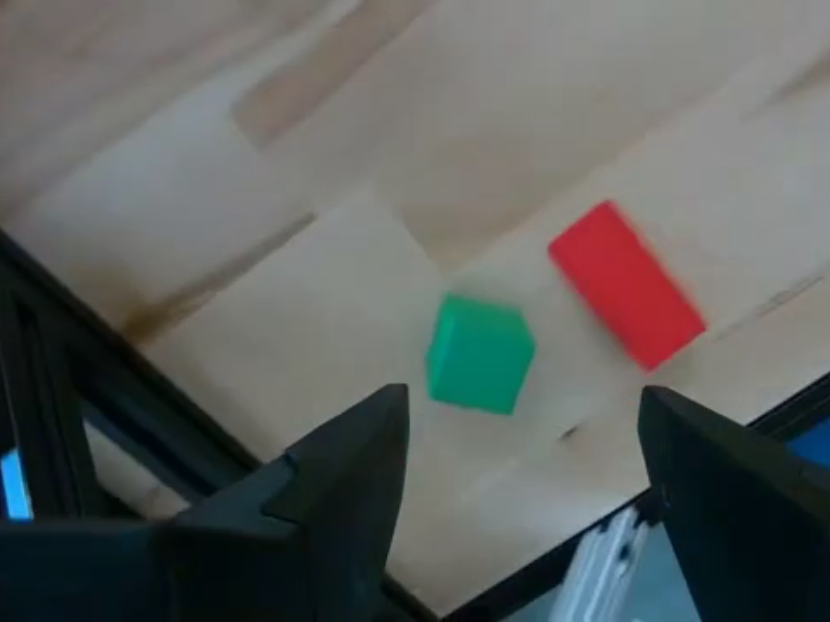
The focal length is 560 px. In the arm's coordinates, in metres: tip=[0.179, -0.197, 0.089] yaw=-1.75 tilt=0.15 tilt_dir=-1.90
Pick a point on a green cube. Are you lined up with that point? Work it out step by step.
Green cube: at (481, 351)
Where the gripper would land: (467, 264)
Gap right in the picture: about 0.002 m
Gap up in the picture: about -0.024 m
Picture right, in the arm's axes = (cos(yaw), sin(yaw)) = (cos(-1.75), sin(-1.75)) = (-0.178, -0.984)
Picture up, in the arm's axes = (-sin(yaw), cos(yaw)) = (0.984, -0.178)
Move = gap right * picture right + gap up * picture up = 0.002 * (-0.178, -0.984) + (-0.024) * (0.984, -0.178) = (-0.024, 0.002) m
Goal = tip + move = (0.179, -0.197) + (-0.024, 0.002) = (0.155, -0.195) m
Length of the move = sqrt((-0.024)^2 + 0.002^2) = 0.024 m
Lined up (within 0.02 m)? 0.024 >= 0.02, so no
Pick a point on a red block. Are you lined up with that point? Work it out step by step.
Red block: at (635, 296)
Where the gripper would land: (467, 264)
Gap right in the picture: about 0.061 m
Gap up in the picture: about -0.010 m
Picture right, in the arm's axes = (cos(yaw), sin(yaw)) = (cos(-1.75), sin(-1.75)) = (-0.178, -0.984)
Picture up, in the arm's axes = (-sin(yaw), cos(yaw)) = (0.984, -0.178)
Move = gap right * picture right + gap up * picture up = 0.061 * (-0.178, -0.984) + (-0.010) * (0.984, -0.178) = (-0.021, -0.058) m
Goal = tip + move = (0.179, -0.197) + (-0.021, -0.058) = (0.158, -0.255) m
Length of the move = sqrt((-0.021)^2 + (-0.058)^2) = 0.062 m
Lined up (within 0.02 m)? 0.062 >= 0.02, so no
